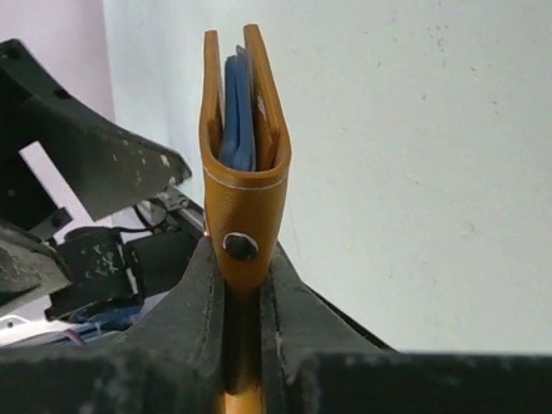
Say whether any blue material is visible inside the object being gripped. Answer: Yes, blue material is visible inside it.
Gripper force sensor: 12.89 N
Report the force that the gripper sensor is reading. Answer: The gripper force sensor reads 12.89 N.
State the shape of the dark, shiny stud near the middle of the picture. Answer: Round or oval
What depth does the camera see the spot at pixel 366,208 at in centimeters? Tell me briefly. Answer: 33.4 centimeters or so.
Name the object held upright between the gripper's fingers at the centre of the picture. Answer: A tan wallet or card holder
